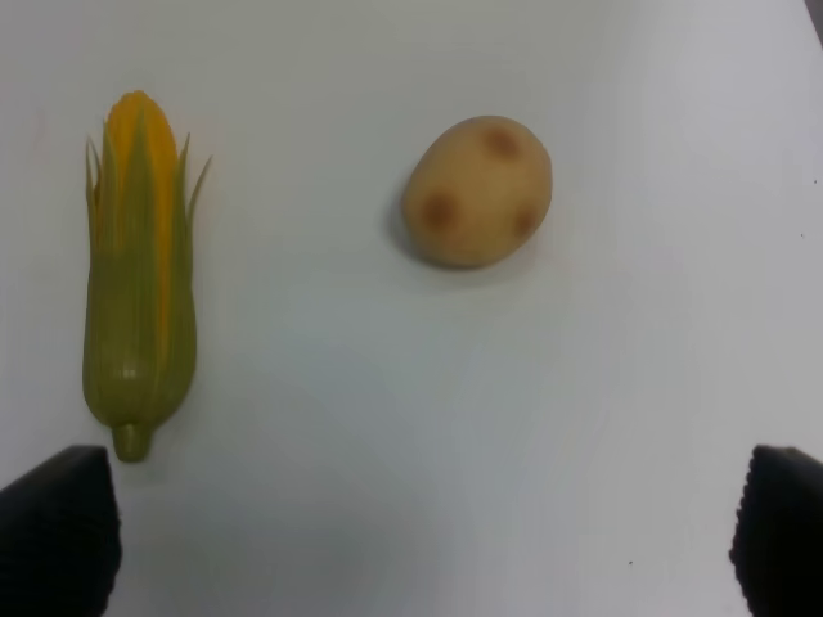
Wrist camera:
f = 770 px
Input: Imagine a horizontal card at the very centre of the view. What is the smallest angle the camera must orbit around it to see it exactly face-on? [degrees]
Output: 25 deg
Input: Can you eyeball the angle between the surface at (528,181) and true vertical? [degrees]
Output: 44 deg
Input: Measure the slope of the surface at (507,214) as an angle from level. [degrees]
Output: 58 deg
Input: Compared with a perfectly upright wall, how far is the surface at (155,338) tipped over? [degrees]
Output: 46 deg
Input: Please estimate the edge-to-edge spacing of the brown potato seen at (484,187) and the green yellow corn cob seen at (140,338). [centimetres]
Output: 10.5 centimeters
